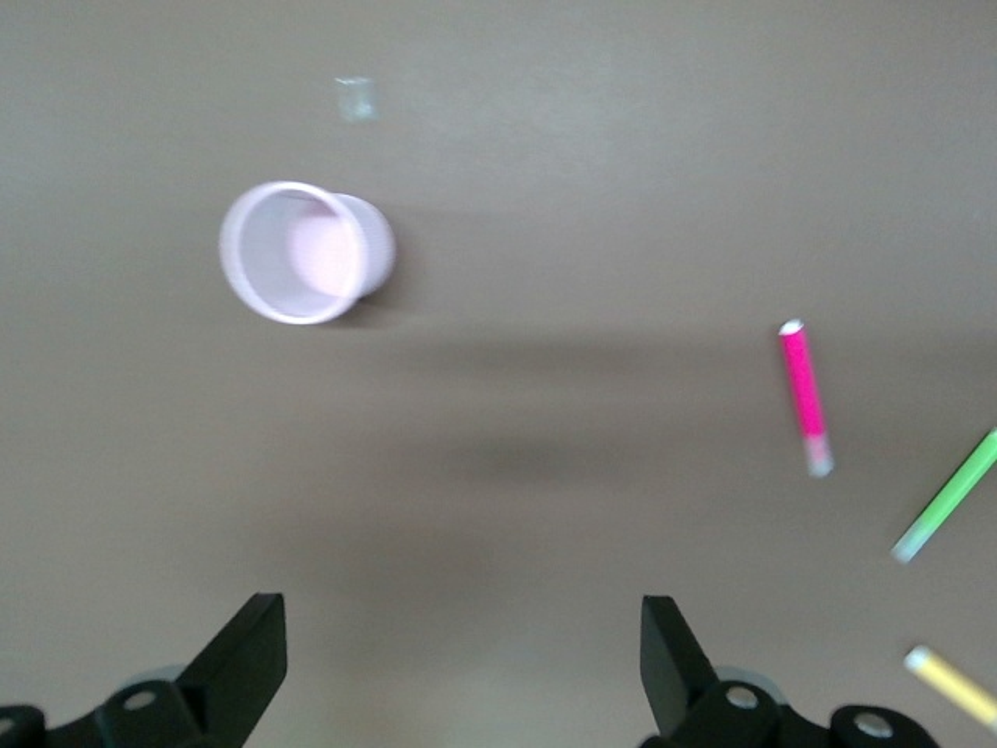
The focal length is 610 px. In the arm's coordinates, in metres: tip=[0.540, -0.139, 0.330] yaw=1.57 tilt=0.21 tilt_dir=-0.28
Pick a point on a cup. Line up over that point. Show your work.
Cup: at (306, 250)
Going straight down, the gripper lands at: (513, 341)
Gap right in the picture: about -0.155 m
Gap up in the picture: about 0.076 m
Picture right, in the arm's axes = (cos(yaw), sin(yaw)) = (cos(1.57), sin(1.57)) = (0.001, 1.000)
Picture up, in the arm's axes = (-sin(yaw), cos(yaw)) = (-1.000, 0.001)
Move = gap right * picture right + gap up * picture up = -0.155 * (0.001, 1.000) + 0.076 * (-1.000, 0.001) = (-0.076, -0.155) m
Goal = tip + move = (0.540, -0.139) + (-0.076, -0.155) = (0.464, -0.294) m
Distance to move = sqrt((-0.076)^2 + (-0.155)^2) = 0.173 m
Already lined up (within 0.02 m)? 0.173 >= 0.02, so no
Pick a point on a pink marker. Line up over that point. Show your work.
Pink marker: at (795, 335)
Going straight down, the gripper lands at: (513, 341)
Gap right in the picture: about 0.220 m
Gap up in the picture: about 0.002 m
Picture right, in the arm's axes = (cos(yaw), sin(yaw)) = (cos(1.57), sin(1.57)) = (0.001, 1.000)
Picture up, in the arm's axes = (-sin(yaw), cos(yaw)) = (-1.000, 0.001)
Move = gap right * picture right + gap up * picture up = 0.220 * (0.001, 1.000) + 0.002 * (-1.000, 0.001) = (-0.002, 0.220) m
Goal = tip + move = (0.540, -0.139) + (-0.002, 0.220) = (0.538, 0.081) m
Distance to move = sqrt((-0.002)^2 + 0.220^2) = 0.220 m
Already lined up (within 0.02 m)? 0.220 >= 0.02, so no
